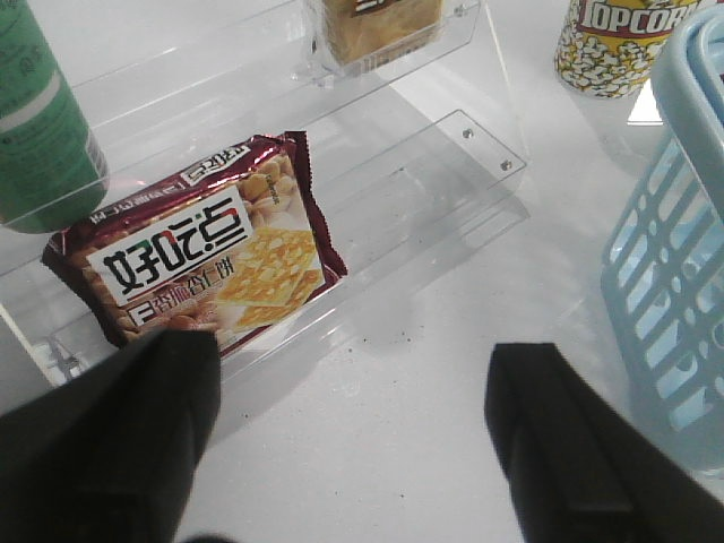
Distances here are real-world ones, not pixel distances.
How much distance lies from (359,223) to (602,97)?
27.3 centimetres

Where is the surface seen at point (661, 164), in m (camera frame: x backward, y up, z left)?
(-0.314, 0.046, -0.167)

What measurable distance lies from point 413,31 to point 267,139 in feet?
0.426

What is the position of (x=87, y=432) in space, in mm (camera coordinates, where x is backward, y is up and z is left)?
(-77, -26, 38)

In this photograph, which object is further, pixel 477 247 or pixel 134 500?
pixel 477 247

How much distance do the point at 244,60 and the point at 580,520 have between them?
54.1 cm

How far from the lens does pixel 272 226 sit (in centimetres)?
32.1

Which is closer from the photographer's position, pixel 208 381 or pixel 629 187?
pixel 208 381

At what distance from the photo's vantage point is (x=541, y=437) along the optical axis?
3.24 inches

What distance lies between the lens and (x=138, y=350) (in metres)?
0.099

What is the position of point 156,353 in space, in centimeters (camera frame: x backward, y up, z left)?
(-10.3, -2.0, 3.8)

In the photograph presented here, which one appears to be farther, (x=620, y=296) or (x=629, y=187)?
(x=629, y=187)

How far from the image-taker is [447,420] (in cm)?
35.3

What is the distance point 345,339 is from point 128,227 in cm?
16.7

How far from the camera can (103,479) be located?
0.074 m

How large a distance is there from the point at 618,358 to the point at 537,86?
0.908ft

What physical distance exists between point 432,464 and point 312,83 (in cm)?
24.3

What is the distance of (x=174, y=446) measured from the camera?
84mm

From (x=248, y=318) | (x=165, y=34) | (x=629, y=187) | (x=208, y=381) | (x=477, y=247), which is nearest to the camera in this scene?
(x=208, y=381)

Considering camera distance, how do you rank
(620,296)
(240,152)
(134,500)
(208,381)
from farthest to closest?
(620,296)
(240,152)
(208,381)
(134,500)

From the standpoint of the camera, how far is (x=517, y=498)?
0.298 ft

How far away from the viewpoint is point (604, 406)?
3.53 inches

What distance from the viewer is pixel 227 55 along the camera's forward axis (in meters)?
0.546
